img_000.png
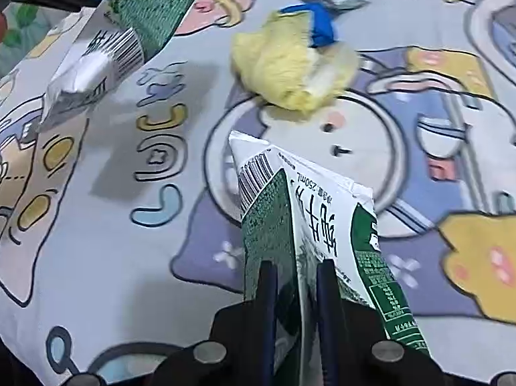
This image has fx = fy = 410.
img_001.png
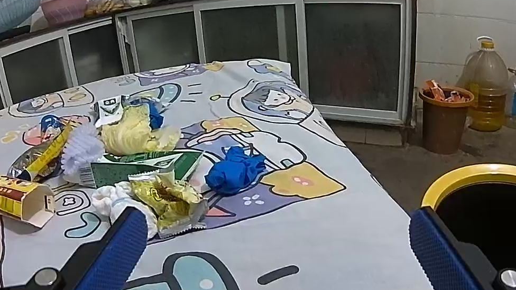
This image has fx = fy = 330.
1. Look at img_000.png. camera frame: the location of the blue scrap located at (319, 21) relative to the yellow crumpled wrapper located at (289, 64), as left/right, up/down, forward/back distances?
right 1.0 in, up 1.8 in, forward 0.7 in
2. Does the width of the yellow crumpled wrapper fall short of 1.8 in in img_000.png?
no
